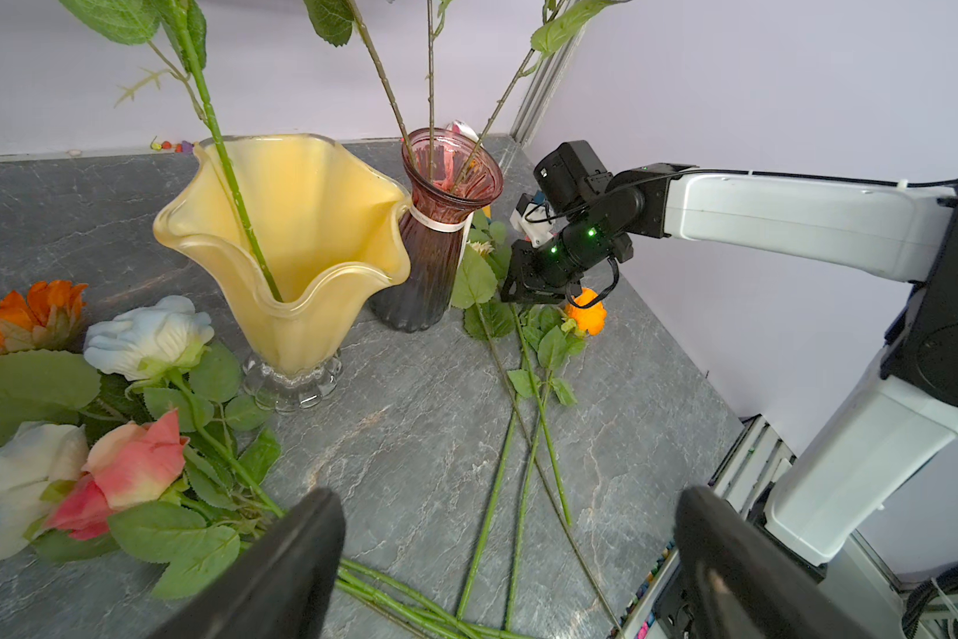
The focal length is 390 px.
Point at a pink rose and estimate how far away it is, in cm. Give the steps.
Location: (134, 461)
Edge pixels: (93, 446), (134, 505)
Apparent span = √((134 - 93)² + (505 - 446)²) = 72 px
True span ≈ 4.8 cm
Distance from the camera = focal length · true span / apparent span = 390 · 4.8 / 72 = 26.0 cm
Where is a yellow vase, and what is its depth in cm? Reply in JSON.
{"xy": [325, 208], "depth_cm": 31.5}
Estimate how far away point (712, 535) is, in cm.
7.7
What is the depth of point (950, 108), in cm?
44.7
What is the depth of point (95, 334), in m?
0.313
